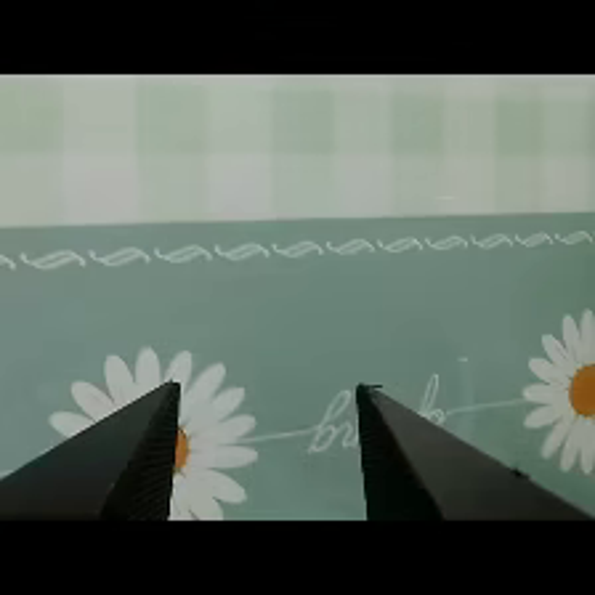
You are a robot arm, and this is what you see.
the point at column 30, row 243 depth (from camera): 13in
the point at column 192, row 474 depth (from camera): 14in
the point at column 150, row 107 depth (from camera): 13in
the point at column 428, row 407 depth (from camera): 16in
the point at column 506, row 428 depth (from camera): 17in
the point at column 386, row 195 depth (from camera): 15in
